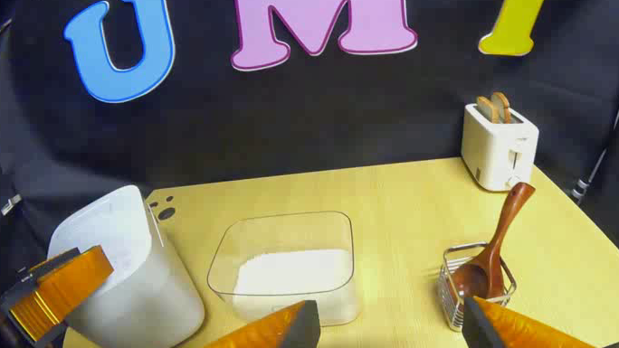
- Can you estimate how far the wooden spoon at (x=492, y=247) is from the spot at pixel (x=226, y=347)?
- 32.8 centimeters
- Along the viewing direction, how far away is the rice container at (x=286, y=268)?
- 45.9 centimeters
- between the white toaster at (x=499, y=143) and the wooden spoon at (x=492, y=247) which is further from camera
- The white toaster
- How far does the camera sit from the spot at pixel (x=350, y=283)?
- 32.2 centimeters
- Which has the larger depth value, the spot at pixel (x=304, y=262) or the spot at pixel (x=269, y=328)?
- The spot at pixel (x=304, y=262)
